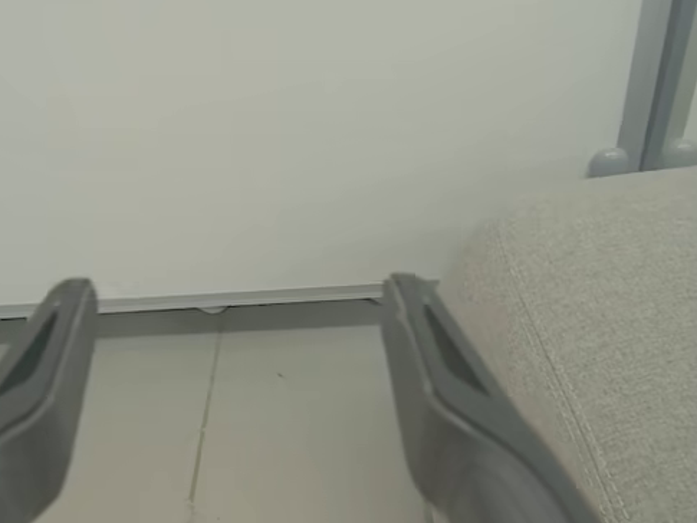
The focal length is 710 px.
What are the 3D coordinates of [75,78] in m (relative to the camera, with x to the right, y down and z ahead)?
(-0.285, -0.192, 0.699)

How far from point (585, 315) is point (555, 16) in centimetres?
42.2

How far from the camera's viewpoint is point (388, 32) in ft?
2.337

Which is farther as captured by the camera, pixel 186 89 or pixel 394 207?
pixel 394 207

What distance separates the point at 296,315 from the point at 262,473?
0.271 metres

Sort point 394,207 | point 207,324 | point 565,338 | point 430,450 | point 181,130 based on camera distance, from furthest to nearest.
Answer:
point 207,324 > point 394,207 > point 181,130 > point 565,338 > point 430,450

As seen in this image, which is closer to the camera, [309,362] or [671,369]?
[671,369]

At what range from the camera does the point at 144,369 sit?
883 mm

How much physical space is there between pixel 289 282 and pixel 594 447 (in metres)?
0.565

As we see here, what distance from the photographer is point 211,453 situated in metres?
0.771

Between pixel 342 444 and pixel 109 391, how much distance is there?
294 mm

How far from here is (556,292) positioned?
42.9 cm

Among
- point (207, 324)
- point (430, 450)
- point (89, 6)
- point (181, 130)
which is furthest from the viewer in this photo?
point (207, 324)

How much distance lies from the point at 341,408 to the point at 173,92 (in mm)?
404

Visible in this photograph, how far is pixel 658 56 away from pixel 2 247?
757 mm

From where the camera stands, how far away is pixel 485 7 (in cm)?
70.9

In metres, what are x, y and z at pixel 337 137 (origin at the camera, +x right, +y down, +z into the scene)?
(-0.014, -0.135, 0.771)

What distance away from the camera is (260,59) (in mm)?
712

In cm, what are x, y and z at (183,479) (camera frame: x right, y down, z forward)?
(-17.6, 23.3, 74.1)

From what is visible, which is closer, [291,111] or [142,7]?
[142,7]

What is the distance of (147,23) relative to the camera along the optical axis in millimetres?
677

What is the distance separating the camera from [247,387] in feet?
2.809

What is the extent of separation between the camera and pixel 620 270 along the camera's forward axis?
1.400ft
